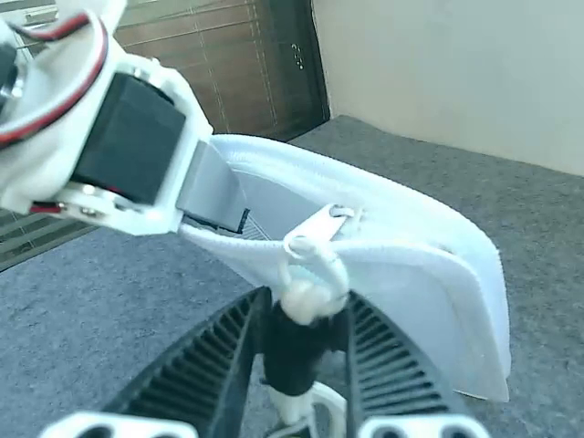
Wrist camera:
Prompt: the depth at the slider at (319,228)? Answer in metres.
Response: 0.123 m

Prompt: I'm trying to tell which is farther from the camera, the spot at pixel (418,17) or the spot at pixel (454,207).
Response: the spot at pixel (418,17)

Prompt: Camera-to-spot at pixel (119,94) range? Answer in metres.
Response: 0.103 m

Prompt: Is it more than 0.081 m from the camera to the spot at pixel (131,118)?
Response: yes

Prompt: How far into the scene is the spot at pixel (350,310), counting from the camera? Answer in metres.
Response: 0.112 m

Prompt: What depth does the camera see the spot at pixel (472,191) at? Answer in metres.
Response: 0.466 m

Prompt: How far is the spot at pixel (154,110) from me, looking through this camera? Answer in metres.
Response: 0.112 m

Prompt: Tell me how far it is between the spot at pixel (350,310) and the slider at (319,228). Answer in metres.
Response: 0.026 m

